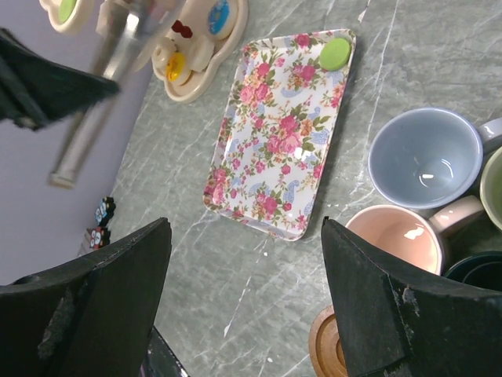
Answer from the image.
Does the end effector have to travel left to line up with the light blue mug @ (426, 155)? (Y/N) N
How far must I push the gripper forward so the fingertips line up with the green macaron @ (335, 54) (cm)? 33.0 cm
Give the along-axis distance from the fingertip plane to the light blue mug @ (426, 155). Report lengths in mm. 138 mm
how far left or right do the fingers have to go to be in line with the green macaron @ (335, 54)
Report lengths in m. Right 0.111 m
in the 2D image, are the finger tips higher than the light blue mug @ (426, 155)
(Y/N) N
